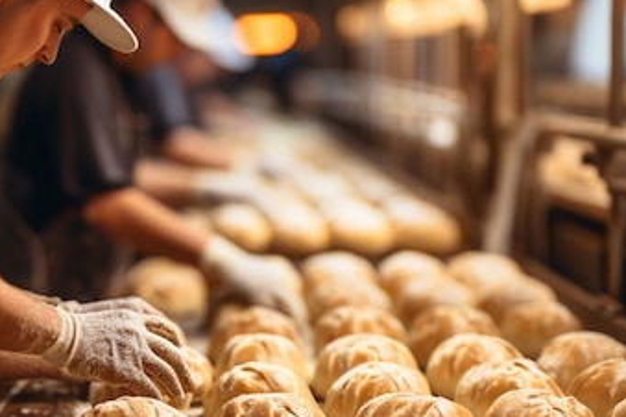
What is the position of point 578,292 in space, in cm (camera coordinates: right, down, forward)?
(83, 26, 362)

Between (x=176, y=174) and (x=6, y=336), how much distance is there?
163 inches

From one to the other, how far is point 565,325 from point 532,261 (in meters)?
1.12

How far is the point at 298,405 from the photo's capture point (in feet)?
7.56

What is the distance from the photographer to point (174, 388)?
2.38 metres

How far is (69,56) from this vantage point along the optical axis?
4005mm

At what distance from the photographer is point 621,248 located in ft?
10.7

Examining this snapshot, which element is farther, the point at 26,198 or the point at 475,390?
the point at 26,198

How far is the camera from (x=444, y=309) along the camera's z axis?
3.23 meters

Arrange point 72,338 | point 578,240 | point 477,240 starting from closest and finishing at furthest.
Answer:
point 72,338 < point 578,240 < point 477,240

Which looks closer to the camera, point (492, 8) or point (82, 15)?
point (82, 15)

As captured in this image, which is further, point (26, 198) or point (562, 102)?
point (562, 102)

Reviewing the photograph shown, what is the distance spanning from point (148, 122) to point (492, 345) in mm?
4532

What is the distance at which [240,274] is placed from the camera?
3.67m

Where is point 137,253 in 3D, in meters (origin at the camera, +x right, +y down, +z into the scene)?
(-0.87, 0.22, 5.55)

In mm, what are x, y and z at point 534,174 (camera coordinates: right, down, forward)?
(847, -132, 4386)

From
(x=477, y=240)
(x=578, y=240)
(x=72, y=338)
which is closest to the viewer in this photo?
(x=72, y=338)

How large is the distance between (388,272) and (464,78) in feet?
6.41

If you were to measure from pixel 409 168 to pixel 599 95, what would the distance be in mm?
1502

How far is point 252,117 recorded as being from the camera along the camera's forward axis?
1441 cm

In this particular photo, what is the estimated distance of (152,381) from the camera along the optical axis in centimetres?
235

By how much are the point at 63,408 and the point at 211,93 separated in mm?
12512

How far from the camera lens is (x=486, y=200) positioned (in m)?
5.06
